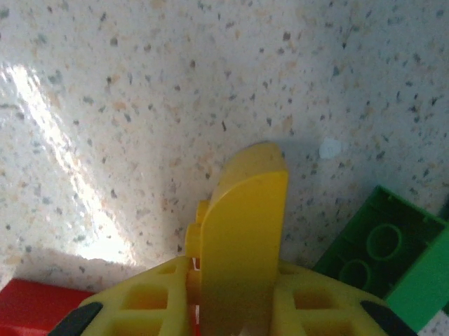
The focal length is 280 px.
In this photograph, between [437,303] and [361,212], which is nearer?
[437,303]

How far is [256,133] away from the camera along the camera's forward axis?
0.092 meters

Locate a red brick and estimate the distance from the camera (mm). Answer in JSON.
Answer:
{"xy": [34, 304], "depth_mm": 92}

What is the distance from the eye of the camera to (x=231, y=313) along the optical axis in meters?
0.073

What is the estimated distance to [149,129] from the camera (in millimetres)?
88

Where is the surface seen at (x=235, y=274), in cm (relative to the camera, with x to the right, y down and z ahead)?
(0.2, 2.6, 6.9)

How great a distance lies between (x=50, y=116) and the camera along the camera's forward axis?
8.3 cm

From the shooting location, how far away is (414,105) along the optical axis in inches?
3.71

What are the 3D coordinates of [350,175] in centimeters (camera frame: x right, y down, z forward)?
(4.6, 0.2, 10.0)

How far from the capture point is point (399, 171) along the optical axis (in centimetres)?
10.2

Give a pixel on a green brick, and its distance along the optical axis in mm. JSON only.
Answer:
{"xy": [379, 259], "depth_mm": 86}

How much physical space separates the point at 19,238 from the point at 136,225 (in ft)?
0.132

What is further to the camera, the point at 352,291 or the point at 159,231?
the point at 159,231

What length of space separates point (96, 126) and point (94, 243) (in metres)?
0.043

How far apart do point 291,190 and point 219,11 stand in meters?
0.063

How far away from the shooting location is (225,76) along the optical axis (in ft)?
0.279

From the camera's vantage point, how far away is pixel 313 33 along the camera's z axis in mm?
84

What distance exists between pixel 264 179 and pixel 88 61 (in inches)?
2.46
